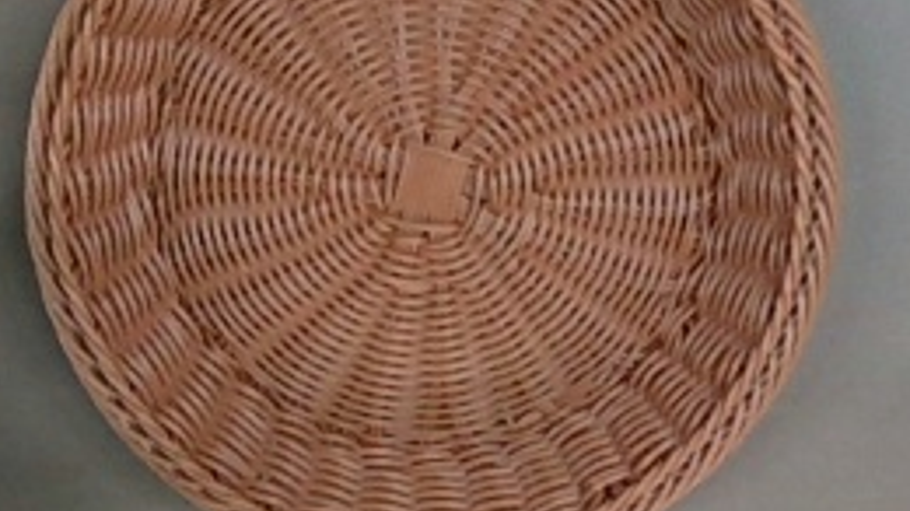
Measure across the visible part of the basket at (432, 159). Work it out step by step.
True size ≈ 29.0 cm
Edge pixels: (29, 175), (838, 175)
Apparent size = 838 - 29 = 809 px
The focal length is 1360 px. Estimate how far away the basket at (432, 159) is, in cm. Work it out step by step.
Distance from the camera = focal length · true size / apparent size = 1360 · 29.0 / 809 = 48.8 cm
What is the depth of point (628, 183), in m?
0.530
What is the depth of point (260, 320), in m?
0.545
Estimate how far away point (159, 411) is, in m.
0.517
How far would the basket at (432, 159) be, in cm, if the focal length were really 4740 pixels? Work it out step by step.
Distance from the camera = focal length · true size / apparent size = 4740 · 29.0 / 809 = 169.9 cm
